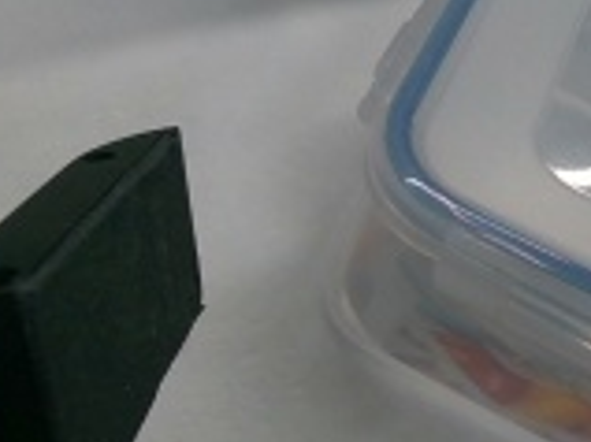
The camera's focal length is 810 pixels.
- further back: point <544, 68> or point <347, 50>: point <347, 50>
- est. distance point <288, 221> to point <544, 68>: 75 mm
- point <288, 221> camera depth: 204 mm
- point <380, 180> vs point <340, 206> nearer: point <380, 180>
